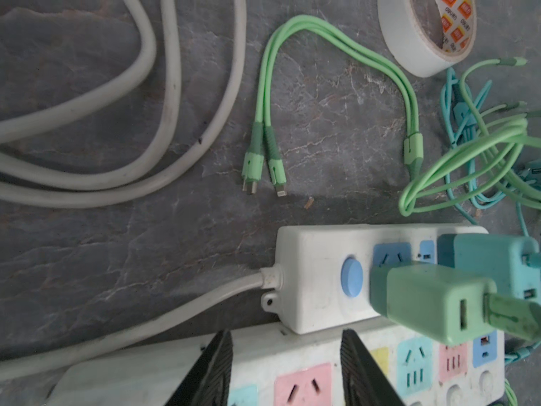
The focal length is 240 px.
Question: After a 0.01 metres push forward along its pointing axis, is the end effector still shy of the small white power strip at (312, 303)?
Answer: Yes.

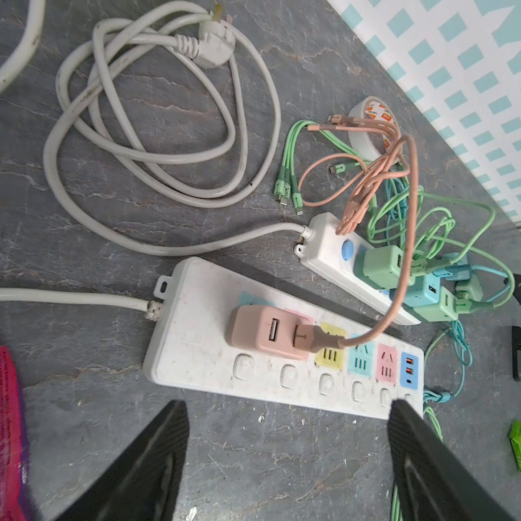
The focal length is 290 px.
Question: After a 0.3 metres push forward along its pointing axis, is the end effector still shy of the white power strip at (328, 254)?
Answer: No.

